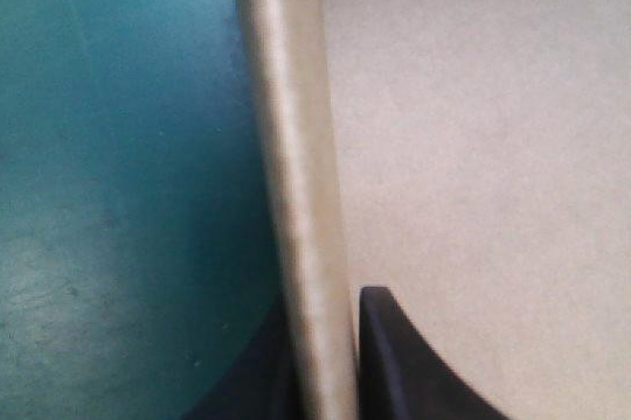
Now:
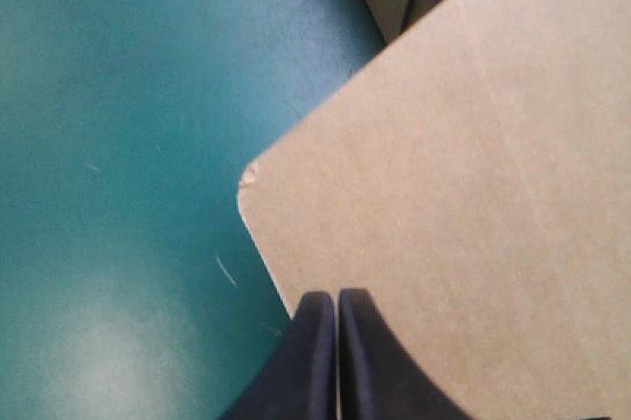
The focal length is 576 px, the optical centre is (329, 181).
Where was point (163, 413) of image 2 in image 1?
out of view
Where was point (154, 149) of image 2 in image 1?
out of view
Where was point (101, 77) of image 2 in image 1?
out of view
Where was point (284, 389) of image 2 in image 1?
on the gripper
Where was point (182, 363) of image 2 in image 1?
out of view
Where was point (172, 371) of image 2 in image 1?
out of view
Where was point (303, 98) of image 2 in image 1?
out of view
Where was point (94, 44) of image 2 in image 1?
out of view
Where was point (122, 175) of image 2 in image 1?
out of view
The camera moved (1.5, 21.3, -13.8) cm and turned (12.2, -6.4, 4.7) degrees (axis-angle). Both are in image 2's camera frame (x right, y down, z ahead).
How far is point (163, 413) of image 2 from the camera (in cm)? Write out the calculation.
Match in image 1: out of view, so can't triangulate
Estimated depth: about 26.9 cm
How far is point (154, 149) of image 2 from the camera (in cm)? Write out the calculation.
Match in image 1: out of view, so can't triangulate
Estimated depth: about 28.3 cm
